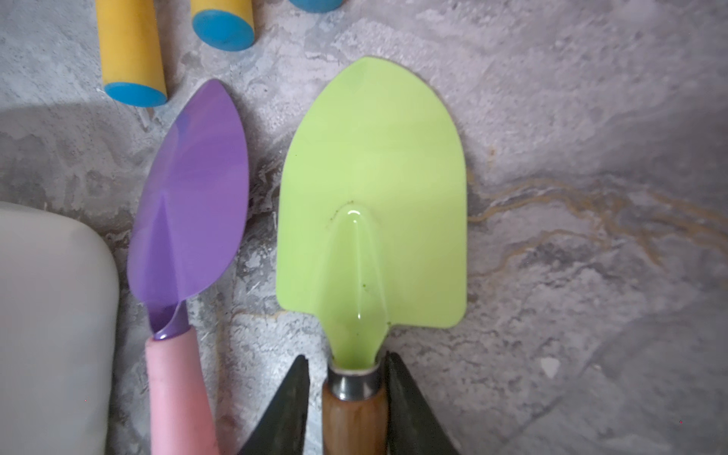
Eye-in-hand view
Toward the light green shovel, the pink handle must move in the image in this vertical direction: up.
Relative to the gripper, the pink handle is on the left.
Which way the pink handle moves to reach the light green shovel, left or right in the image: right.
